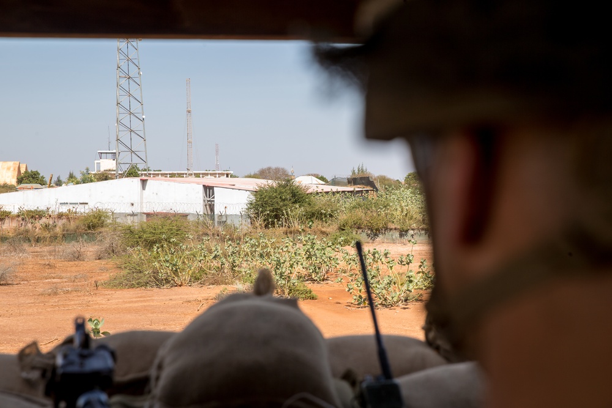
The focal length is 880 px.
Input: how long is the thing, the black radio antenna seen at column 378, row 336
I need it in meters.
Output: Looks like 0.27 m.
Input: The sandbag seen at column 368, row 355 or the black radio antenna seen at column 378, row 336: which one is farther away from the camera?
Output: Looks like the sandbag.
Input: Report the depth value at the tan sandbag seen at column 126, row 362. I need it in meters.
Output: 2.08 m, roughly.
